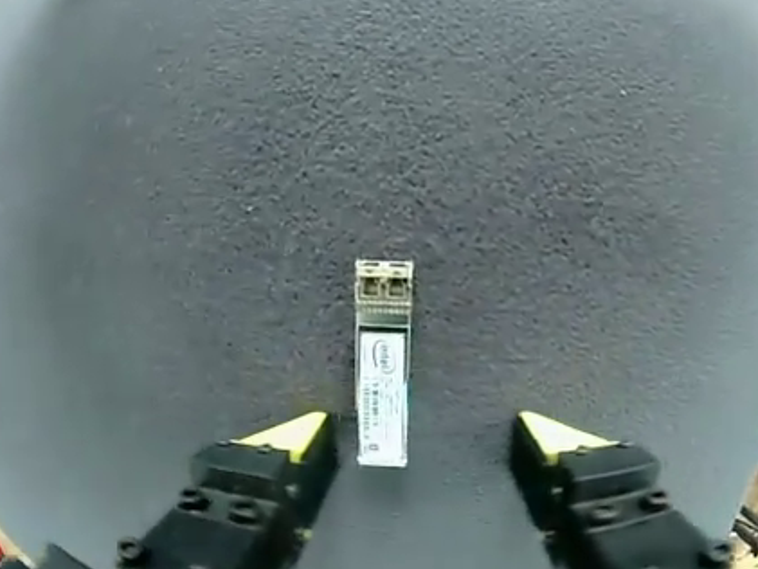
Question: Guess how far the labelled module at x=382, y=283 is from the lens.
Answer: Its depth is about 9.0 cm.

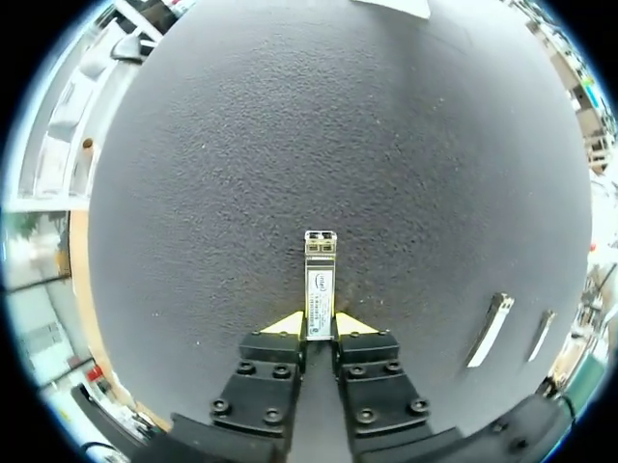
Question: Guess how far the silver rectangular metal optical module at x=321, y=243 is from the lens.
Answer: Its depth is about 9.5 cm.

